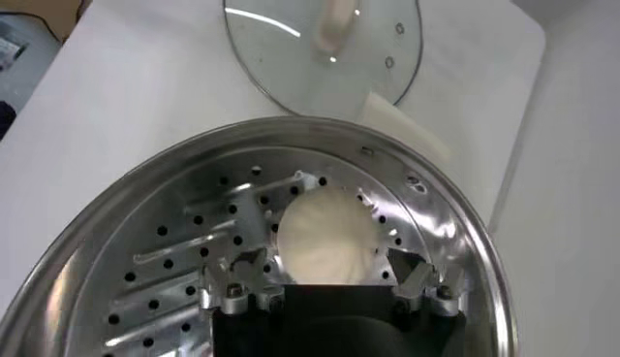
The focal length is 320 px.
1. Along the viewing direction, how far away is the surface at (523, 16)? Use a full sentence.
The camera is separated from the surface at (523, 16) by 0.54 m.
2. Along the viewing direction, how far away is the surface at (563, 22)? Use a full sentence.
The camera is separated from the surface at (563, 22) by 0.56 m.
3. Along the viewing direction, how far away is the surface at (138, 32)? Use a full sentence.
The camera is separated from the surface at (138, 32) by 0.36 m.
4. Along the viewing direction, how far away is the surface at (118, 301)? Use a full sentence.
The camera is separated from the surface at (118, 301) by 0.21 m.
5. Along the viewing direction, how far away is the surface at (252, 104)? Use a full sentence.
The camera is separated from the surface at (252, 104) by 0.39 m.
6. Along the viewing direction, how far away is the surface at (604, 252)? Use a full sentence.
The camera is separated from the surface at (604, 252) by 0.35 m.
